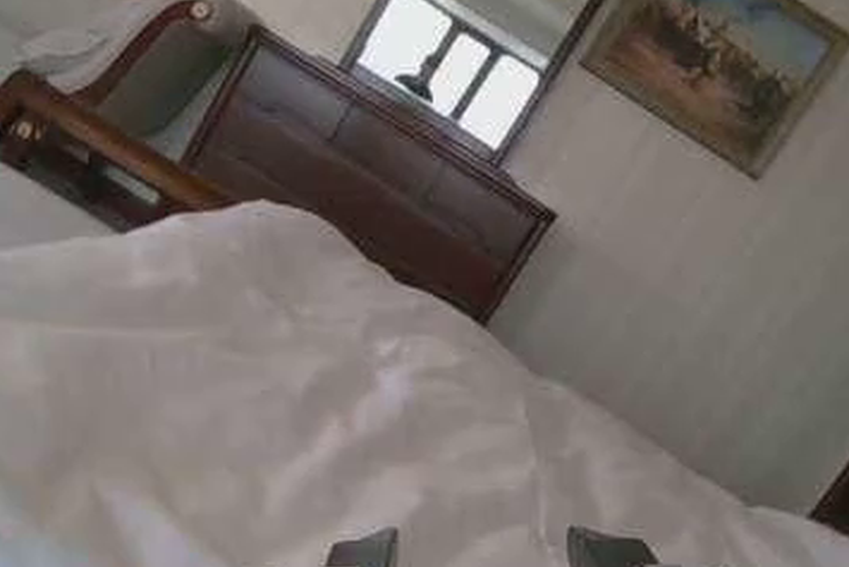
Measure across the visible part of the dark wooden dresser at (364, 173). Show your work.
Real size ~ 112.6 cm
Edge pixels: (216, 95), (524, 259)
Size in pixels = sqrt((524 - 216)**2 + (259 - 95)**2) = 349 px
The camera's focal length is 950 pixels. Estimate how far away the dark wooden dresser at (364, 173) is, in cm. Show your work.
Distance = focal length * real size / size in pixels = 950 * 112.6 / 349 = 306.5 cm
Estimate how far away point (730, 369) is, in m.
3.642
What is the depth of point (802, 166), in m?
3.497
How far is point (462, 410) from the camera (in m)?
1.016
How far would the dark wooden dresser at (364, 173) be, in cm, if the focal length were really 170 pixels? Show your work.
Distance = focal length * real size / size in pixels = 170 * 112.6 / 349 = 54.8 cm
